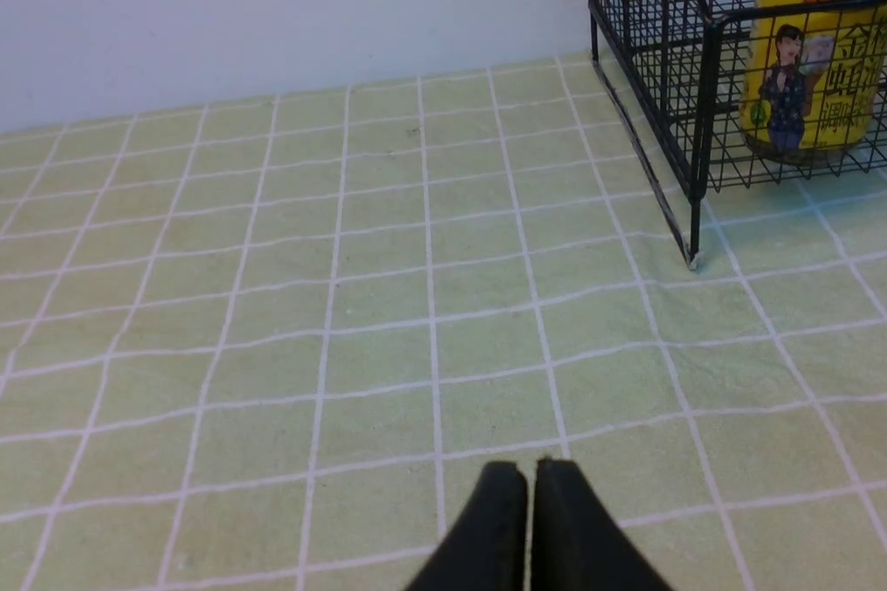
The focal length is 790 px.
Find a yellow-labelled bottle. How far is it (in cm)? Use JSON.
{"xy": [821, 49], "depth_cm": 31.6}
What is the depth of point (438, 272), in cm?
38.3
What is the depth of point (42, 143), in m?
0.517
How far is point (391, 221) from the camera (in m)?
0.420
